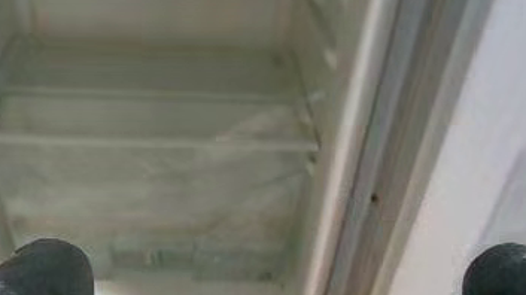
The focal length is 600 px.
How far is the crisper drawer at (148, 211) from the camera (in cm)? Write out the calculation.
Actual span ≈ 34.6 cm
Opposite edges: (6, 209), (298, 215)
Span in pixels = √((298 - 6)² + (215 - 209)²) = 292 px
Depth = focal length × actual span / span in pixels = 600 × 34.6 / 292 = 71.1 cm
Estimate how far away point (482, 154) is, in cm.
49.3
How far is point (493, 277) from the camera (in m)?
0.093
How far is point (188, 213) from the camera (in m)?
0.724
